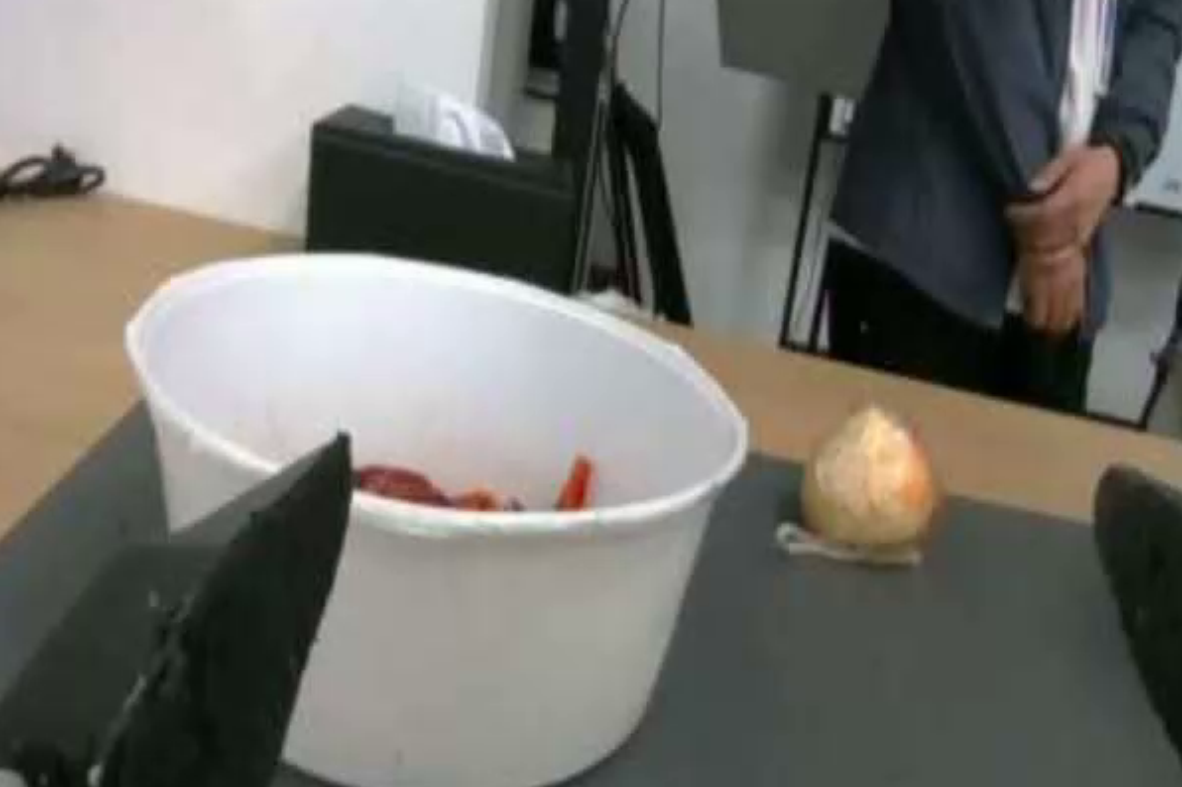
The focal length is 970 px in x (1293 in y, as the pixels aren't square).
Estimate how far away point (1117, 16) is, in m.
1.25
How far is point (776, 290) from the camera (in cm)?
312.5
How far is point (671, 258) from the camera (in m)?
2.53
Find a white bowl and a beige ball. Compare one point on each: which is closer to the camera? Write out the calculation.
White bowl: pixel (490, 647), depth ≈ 29.9 cm
Beige ball: pixel (867, 498), depth ≈ 54.3 cm
Comparison: 29.9 < 54.3
Closer to the camera: white bowl
